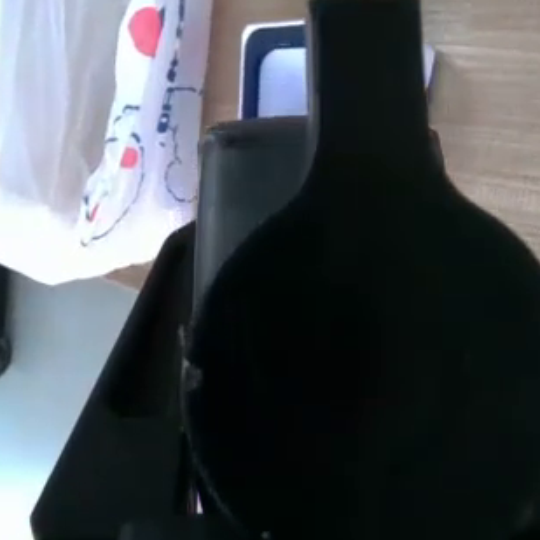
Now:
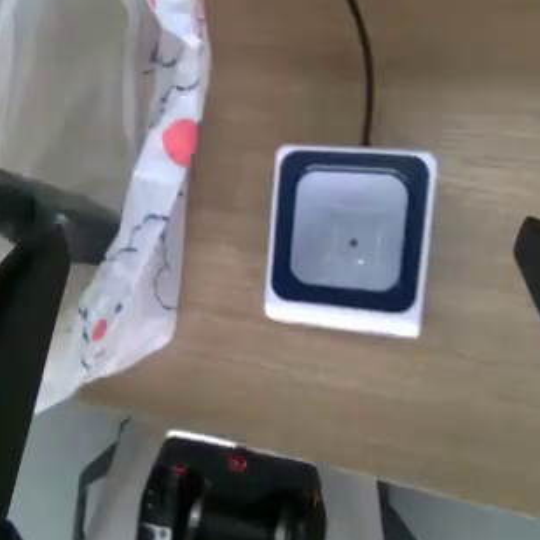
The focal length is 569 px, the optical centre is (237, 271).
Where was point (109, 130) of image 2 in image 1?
hidden
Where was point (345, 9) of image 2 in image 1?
out of view
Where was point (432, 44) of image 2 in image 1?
out of view
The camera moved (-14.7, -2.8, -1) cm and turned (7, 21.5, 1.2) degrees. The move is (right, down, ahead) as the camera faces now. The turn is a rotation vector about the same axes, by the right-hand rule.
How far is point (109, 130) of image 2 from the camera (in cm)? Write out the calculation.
Match in image 1: hidden, so can't triangulate
Depth by eye ~ 43.6 cm
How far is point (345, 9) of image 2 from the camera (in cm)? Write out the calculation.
Match in image 1: out of view, so can't triangulate
Depth by eye ~ 39.9 cm
